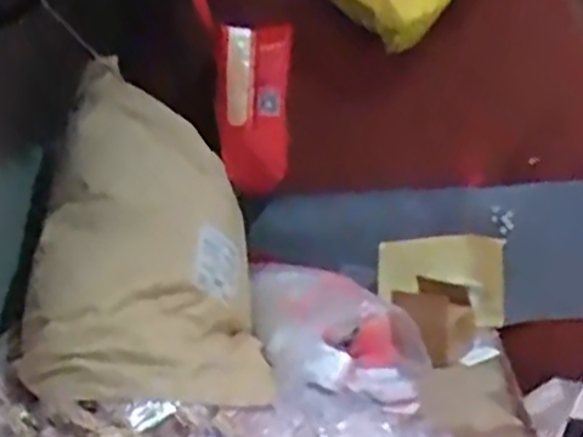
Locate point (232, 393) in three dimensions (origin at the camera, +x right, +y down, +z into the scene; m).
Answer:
(-0.097, 0.290, 1.366)

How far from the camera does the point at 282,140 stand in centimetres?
168.1

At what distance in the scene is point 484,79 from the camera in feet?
5.951

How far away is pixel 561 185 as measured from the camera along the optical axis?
1860mm

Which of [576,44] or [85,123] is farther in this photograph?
[576,44]

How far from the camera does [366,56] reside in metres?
1.710

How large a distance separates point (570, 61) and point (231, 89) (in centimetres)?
79.3

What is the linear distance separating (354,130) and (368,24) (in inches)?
8.77

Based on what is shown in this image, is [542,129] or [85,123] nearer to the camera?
[85,123]

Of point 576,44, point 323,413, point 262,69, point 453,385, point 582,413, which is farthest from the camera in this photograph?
point 576,44

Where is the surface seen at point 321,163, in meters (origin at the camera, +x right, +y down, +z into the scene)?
(0.063, -0.117, 1.746)

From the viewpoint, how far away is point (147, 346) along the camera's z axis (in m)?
1.249

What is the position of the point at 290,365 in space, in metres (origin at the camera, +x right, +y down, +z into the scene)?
(-0.001, 0.256, 1.433)

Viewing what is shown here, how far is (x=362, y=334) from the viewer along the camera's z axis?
166.4 centimetres

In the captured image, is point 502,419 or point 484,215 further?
point 484,215

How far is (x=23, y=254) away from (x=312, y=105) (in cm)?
65.4

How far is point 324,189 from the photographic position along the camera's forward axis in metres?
1.758

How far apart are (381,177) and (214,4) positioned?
511mm

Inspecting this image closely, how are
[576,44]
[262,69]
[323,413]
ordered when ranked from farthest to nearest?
[576,44], [262,69], [323,413]

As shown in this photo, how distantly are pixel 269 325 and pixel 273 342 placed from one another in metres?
0.103

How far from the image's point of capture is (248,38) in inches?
66.53

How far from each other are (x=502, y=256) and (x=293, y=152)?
1.709ft

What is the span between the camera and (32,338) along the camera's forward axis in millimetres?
1285
